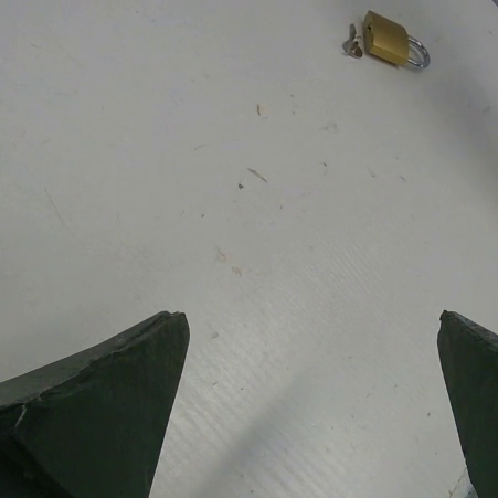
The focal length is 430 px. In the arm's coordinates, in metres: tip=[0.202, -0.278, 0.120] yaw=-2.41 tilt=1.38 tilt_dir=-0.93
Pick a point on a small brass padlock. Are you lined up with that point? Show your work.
Small brass padlock: pixel (387, 39)
Spot straight below the gripper: (227, 382)
Gap right in the image ≈ 0.107 m
Gap up in the image ≈ 0.317 m
Image right, in the arm's axes = (cos(yaw), sin(yaw)) = (cos(-2.41), sin(-2.41)) = (-0.744, -0.668)
Image up, in the arm's axes = (-sin(yaw), cos(yaw)) = (0.668, -0.744)
Move = gap right × image right + gap up × image up = 0.107 × (-0.744, -0.668) + 0.317 × (0.668, -0.744) = (0.132, -0.307) m
Goal = tip + move = (0.202, -0.278) + (0.132, -0.307) = (0.334, -0.585) m
Distance to move = √(0.132² + (-0.307)²) = 0.334 m
Lined up (within 0.02 m)? 0.334 ≥ 0.02, so no
